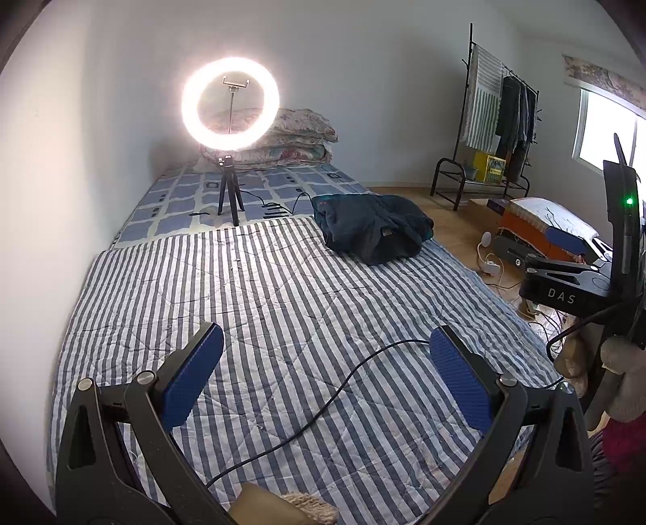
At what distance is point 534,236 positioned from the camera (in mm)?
1278

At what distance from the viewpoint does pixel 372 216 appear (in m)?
0.62

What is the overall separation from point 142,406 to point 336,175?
1266 millimetres

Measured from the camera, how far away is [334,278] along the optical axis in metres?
0.53

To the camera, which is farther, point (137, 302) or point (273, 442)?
point (137, 302)

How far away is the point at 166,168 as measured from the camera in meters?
1.18

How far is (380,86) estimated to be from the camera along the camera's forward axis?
1.48m

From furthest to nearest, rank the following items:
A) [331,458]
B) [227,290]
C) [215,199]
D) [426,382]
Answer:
[215,199]
[227,290]
[426,382]
[331,458]

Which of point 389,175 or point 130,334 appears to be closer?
point 130,334

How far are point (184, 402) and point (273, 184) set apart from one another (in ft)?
3.44

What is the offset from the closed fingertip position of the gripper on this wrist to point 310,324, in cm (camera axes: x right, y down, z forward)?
(-2.2, 8.4, 29.0)

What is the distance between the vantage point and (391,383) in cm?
33.2

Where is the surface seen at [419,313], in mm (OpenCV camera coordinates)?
(188, 111, 452)

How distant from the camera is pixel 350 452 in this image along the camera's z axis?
246 millimetres

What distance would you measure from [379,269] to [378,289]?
0.228ft

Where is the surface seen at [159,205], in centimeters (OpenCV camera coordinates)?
(-63.8, -19.6, 80.3)

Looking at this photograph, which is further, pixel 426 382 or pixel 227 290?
pixel 227 290

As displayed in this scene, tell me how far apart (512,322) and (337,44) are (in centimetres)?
177.2

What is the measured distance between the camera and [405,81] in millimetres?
1493

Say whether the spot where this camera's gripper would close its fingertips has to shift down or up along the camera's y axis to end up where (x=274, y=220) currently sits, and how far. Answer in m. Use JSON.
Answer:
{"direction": "up", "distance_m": 0.139}

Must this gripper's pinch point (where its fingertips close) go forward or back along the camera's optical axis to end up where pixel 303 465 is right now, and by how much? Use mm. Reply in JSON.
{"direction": "forward", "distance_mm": 96}

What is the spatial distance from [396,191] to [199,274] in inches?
73.61

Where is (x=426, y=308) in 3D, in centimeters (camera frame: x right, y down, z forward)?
(20.7, 10.4, 46.0)

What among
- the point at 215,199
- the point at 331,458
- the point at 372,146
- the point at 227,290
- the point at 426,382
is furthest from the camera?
the point at 372,146

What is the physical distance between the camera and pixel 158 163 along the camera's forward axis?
1043 millimetres

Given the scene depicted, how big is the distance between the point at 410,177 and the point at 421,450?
6.998ft

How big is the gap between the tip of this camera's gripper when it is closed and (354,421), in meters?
0.25
